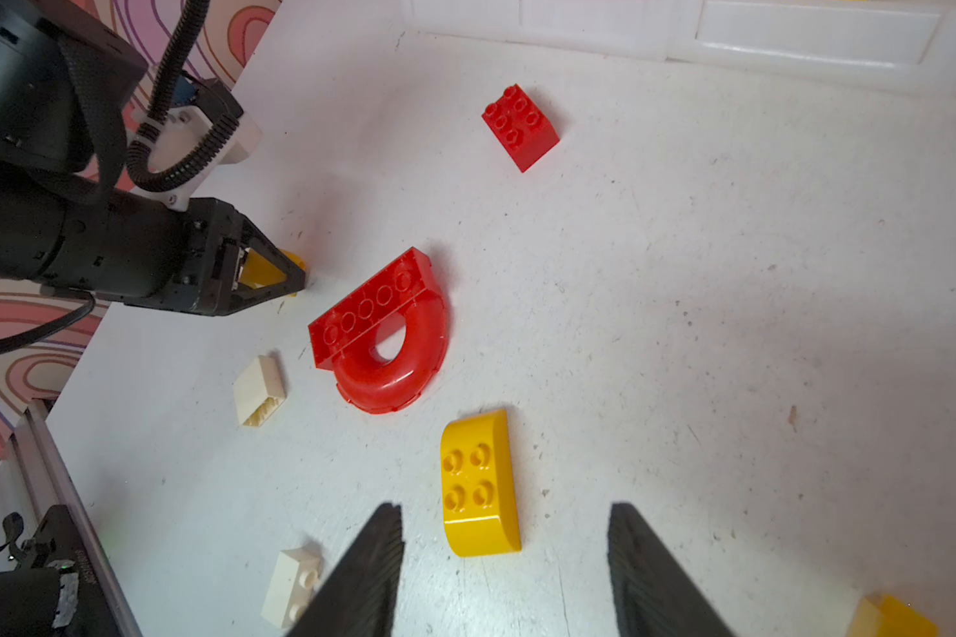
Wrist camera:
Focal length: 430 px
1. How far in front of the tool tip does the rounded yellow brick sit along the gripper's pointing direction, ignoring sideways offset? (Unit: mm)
Approximately 92 millimeters
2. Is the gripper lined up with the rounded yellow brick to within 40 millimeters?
No
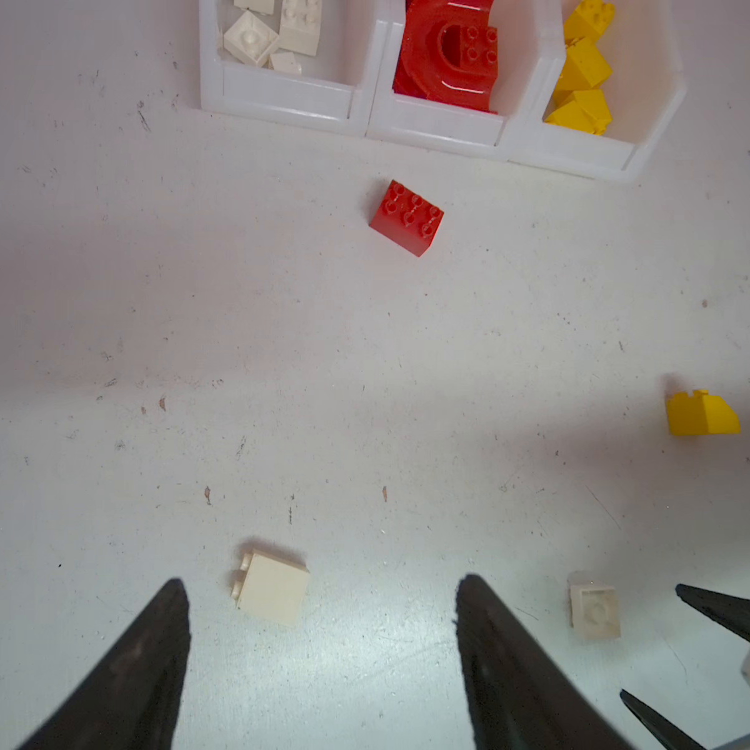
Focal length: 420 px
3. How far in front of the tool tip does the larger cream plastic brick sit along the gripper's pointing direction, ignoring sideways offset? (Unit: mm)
Approximately 112 millimeters
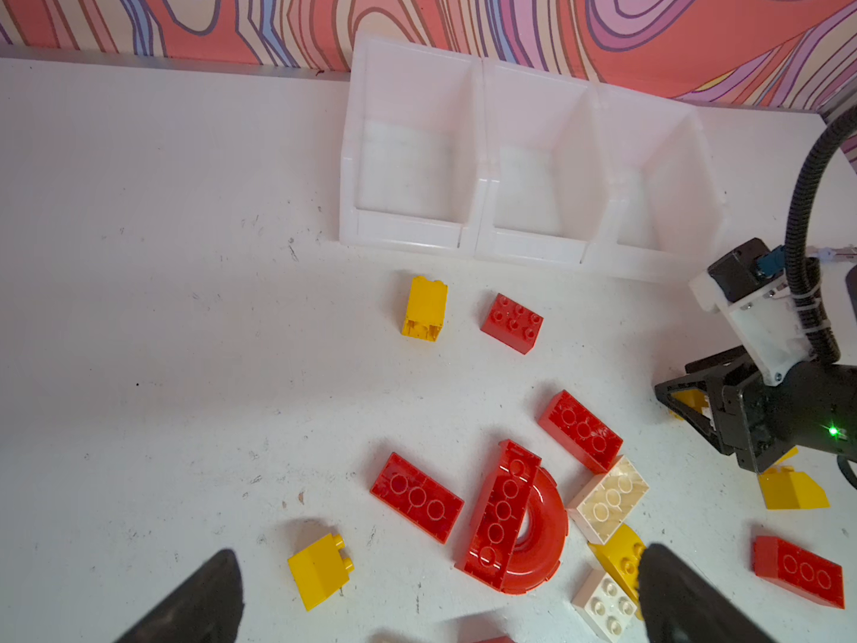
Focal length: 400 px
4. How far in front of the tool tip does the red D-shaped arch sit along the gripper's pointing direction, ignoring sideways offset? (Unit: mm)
Approximately 150 millimeters
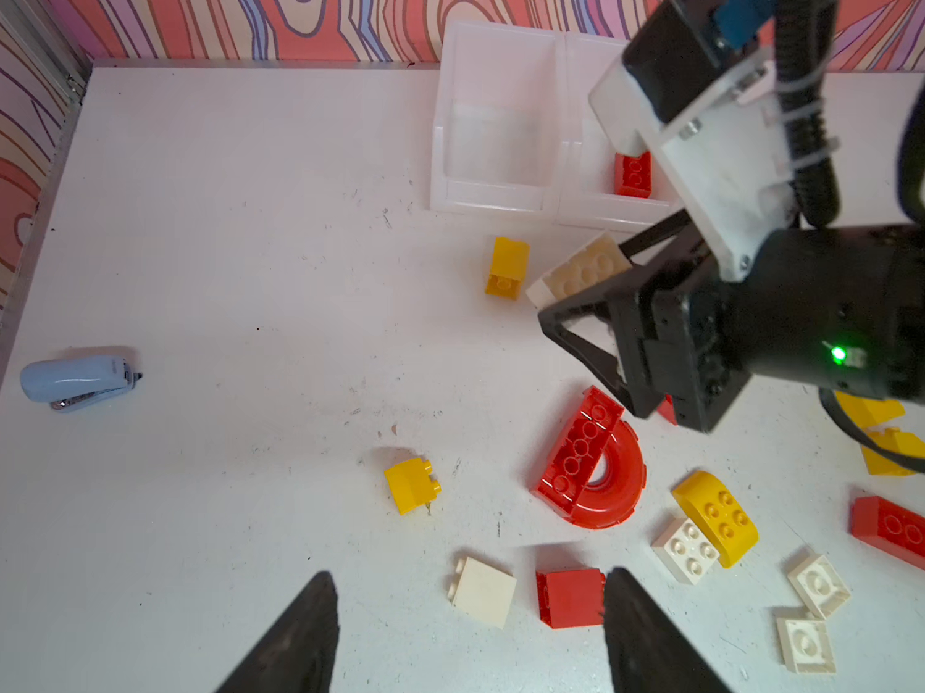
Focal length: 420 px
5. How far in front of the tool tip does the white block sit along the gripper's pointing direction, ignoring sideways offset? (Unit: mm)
Approximately 129 millimeters
